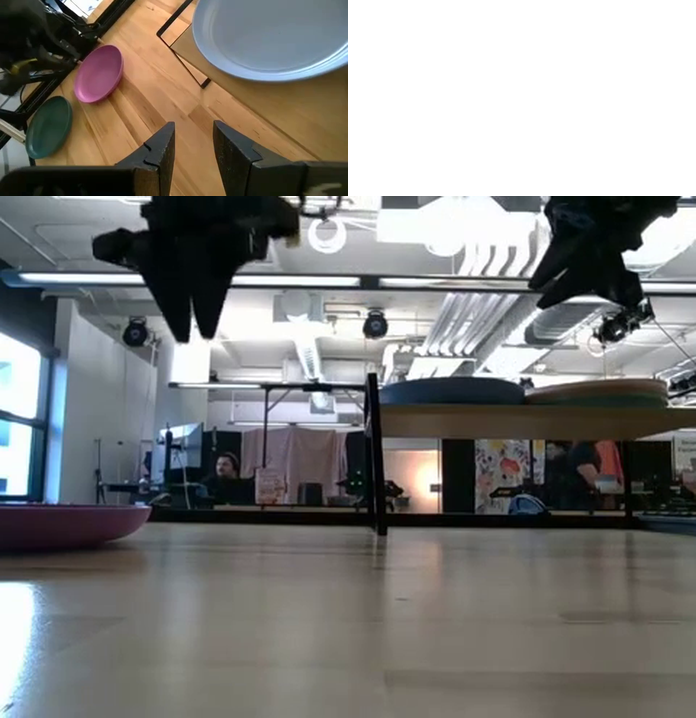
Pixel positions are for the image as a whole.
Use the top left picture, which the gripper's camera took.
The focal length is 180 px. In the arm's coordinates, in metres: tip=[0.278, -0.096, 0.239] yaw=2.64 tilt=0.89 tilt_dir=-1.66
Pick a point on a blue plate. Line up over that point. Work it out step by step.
Blue plate: pixel (277, 32)
Spot straight below the gripper: (245, 161)
Error right in the image ≈ 0.077 m
Error up in the image ≈ 0.134 m
Image right, in the arm's axes = (cos(yaw), sin(yaw)) = (cos(2.64), sin(2.64)) = (-0.877, 0.481)
Image up, in the arm's axes = (-sin(yaw), cos(yaw)) = (-0.481, -0.877)
Move = error right × image right + error up × image up = 0.077 × (-0.877, 0.481) + 0.134 × (-0.481, -0.877) = (-0.132, -0.080) m
Goal = tip + move = (0.278, -0.096) + (-0.132, -0.080) = (0.146, -0.176) m
Length of the move = √((-0.132)² + (-0.080)²) = 0.154 m
Lined up already (within 0.02 m)? 0.154 ≥ 0.02, so no
